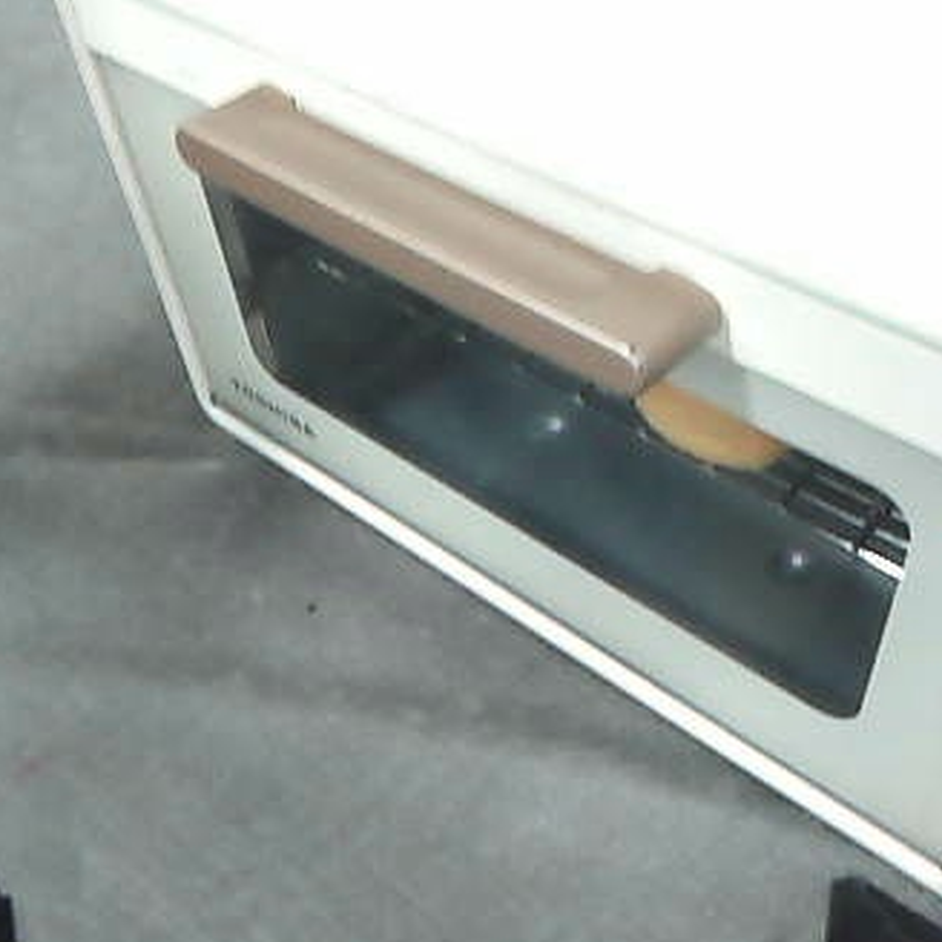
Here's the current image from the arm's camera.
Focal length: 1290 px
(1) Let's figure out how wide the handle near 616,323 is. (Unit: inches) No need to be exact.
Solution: I'd say 1 in.
